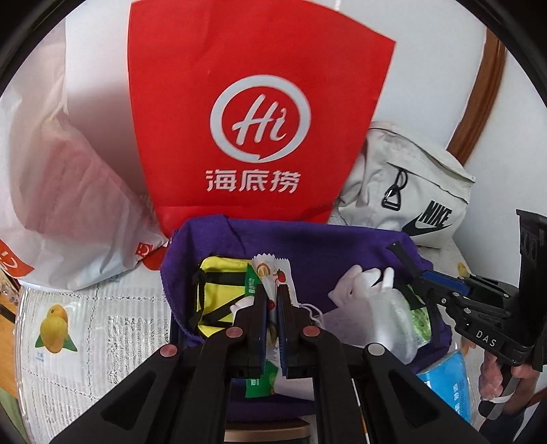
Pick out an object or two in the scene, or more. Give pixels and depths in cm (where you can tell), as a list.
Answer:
- fruit-printed sachet [273, 273]
- red paper bag [259, 113]: 15.0 cm

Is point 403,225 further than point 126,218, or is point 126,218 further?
point 403,225

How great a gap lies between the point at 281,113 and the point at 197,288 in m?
0.176

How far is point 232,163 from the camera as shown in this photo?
0.187 metres

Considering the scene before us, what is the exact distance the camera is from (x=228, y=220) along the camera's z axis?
23.9 cm

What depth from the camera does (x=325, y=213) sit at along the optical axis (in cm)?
26.7

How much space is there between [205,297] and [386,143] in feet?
0.996

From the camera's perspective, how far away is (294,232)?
258 mm

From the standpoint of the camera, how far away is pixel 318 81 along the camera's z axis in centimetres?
13.2

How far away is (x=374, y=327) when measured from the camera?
181 millimetres

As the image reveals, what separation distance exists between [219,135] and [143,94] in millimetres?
77

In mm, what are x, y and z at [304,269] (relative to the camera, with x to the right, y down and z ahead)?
(42, 40, 255)

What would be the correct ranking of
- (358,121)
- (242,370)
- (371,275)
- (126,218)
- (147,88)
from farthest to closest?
(371,275) → (126,218) → (358,121) → (147,88) → (242,370)

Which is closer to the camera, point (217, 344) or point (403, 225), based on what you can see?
point (217, 344)

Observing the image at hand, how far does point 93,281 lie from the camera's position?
6.50 inches

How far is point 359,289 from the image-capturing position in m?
0.209

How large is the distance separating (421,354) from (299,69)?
32.0 centimetres

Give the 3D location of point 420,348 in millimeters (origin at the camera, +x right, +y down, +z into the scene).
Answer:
(189, 139, 185)
